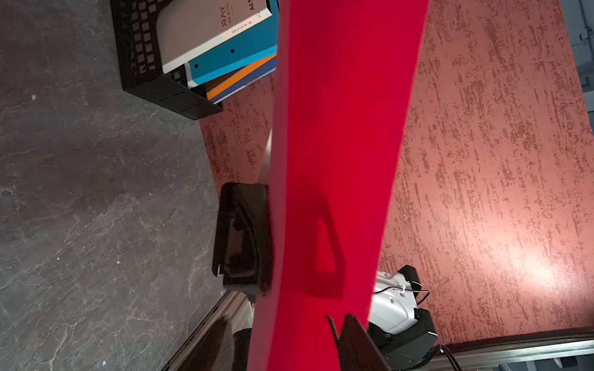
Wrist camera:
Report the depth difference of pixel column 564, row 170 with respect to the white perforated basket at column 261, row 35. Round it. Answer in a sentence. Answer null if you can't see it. null
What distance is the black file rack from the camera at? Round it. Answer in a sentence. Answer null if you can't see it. In this image, the depth of the black file rack is roughly 54 cm.
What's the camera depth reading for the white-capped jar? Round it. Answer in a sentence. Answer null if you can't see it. null
